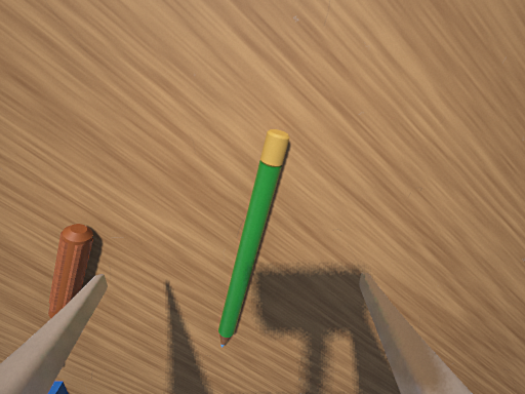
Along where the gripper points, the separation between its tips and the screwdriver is 3 cm.
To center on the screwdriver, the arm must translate left.
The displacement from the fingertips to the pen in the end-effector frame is 1 cm to the right, 0 cm up and 3 cm forward.
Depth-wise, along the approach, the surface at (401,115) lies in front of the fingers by 4 cm.
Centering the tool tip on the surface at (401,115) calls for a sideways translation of 7 cm to the right.
